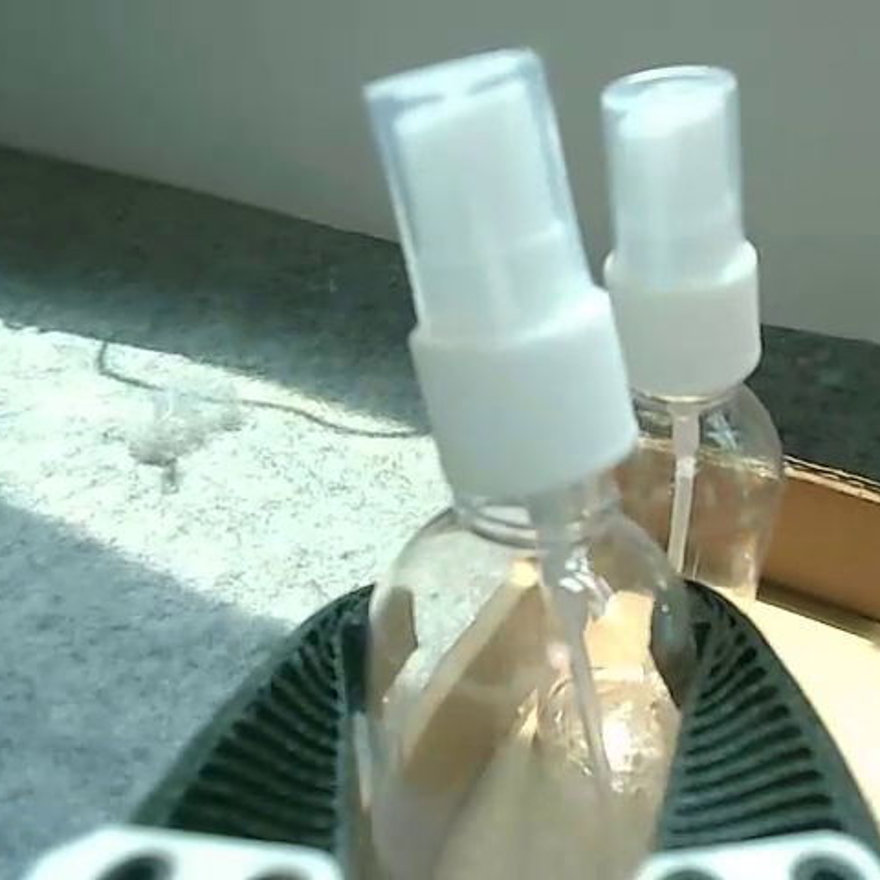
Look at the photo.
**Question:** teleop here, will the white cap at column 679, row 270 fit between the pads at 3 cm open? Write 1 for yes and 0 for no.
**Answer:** 1

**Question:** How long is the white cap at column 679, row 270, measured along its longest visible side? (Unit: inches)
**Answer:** around 1.7 in

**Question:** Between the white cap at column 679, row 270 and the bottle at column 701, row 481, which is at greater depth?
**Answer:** the bottle

